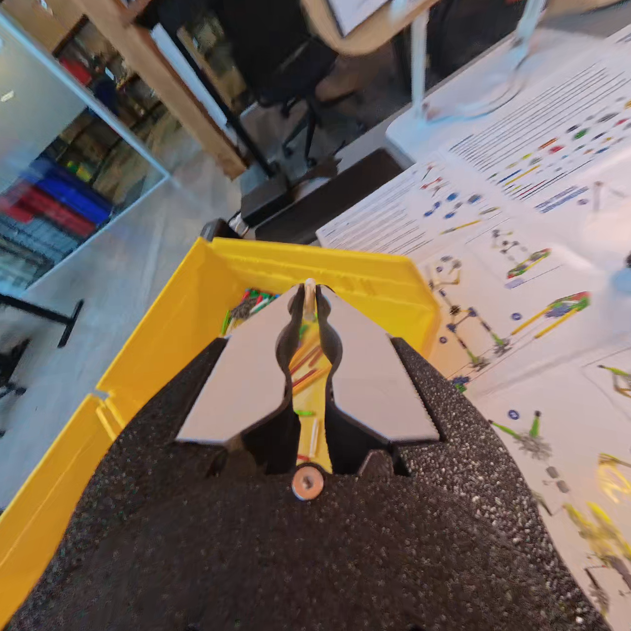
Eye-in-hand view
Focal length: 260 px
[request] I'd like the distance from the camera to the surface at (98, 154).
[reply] Roughly 417.9 cm.
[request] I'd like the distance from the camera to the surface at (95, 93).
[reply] Roughly 366.4 cm.
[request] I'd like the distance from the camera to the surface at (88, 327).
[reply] Roughly 239.4 cm.
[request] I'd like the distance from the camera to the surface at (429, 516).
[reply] Roughly 4.7 cm.
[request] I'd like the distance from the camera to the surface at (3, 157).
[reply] Roughly 299.6 cm.
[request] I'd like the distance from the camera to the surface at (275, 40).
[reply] Roughly 162.5 cm.
